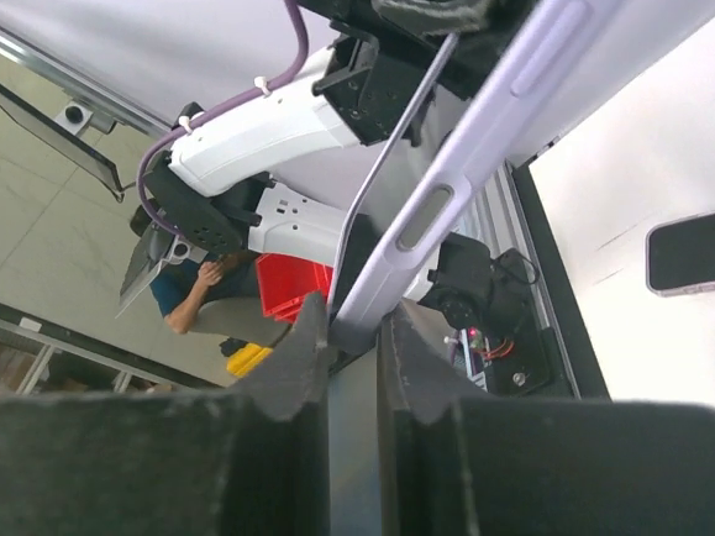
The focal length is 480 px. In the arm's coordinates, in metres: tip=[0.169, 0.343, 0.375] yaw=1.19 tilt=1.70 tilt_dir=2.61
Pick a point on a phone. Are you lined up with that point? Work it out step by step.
Phone: at (703, 252)
Where the gripper would land if lowered straight down: right of the picture
Offset right in the picture ~ 0.066 m, after correcting for the viewing angle (in raw pixels, the point is left of the landing spot)
Offset up in the picture ~ 0.226 m
Picture right, in the arm's axes = (cos(yaw), sin(yaw)) = (cos(1.19), sin(1.19)) = (0.372, 0.928)
Picture up, in the arm's axes = (-sin(yaw), cos(yaw)) = (-0.928, 0.372)
Move = offset right * picture right + offset up * picture up = 0.066 * (0.372, 0.928) + 0.226 * (-0.928, 0.372) = (-0.185, 0.145) m
Target = tip + move = (0.169, 0.343) + (-0.185, 0.145) = (-0.016, 0.488) m
Distance to move = sqrt((-0.185)**2 + 0.145**2) = 0.235 m
Lined up (within 0.02 m)? 0.235 >= 0.02, so no
